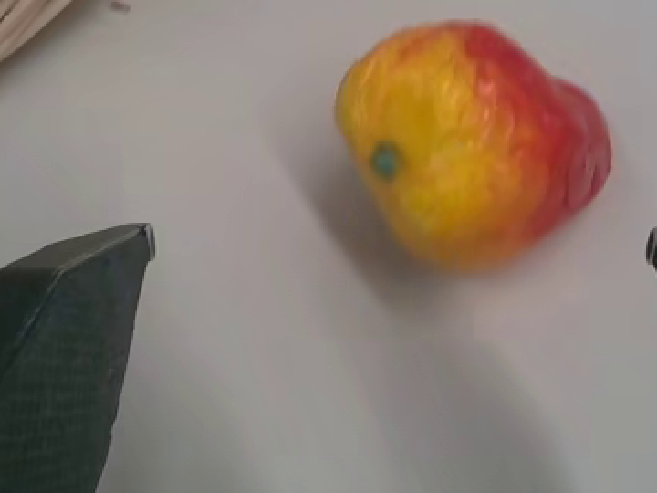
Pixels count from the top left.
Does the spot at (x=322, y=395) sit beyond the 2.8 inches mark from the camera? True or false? true
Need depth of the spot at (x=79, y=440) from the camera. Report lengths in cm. 7.8 centimetres
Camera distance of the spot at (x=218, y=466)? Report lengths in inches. 6.3 inches
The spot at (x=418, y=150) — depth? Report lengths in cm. 14.7 centimetres
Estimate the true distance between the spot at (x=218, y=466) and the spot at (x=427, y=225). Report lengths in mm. 69 millimetres
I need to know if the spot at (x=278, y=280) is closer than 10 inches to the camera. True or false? true
